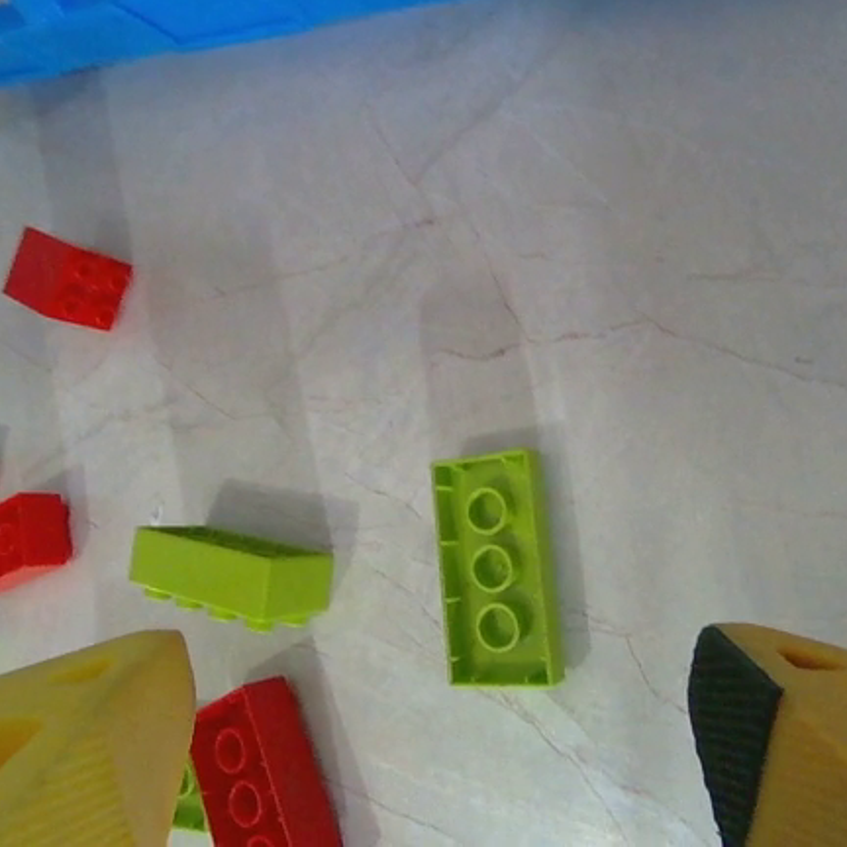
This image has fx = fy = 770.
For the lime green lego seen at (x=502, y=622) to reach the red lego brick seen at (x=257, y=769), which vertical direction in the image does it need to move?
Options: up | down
down
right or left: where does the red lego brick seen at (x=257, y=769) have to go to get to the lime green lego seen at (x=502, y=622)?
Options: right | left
right
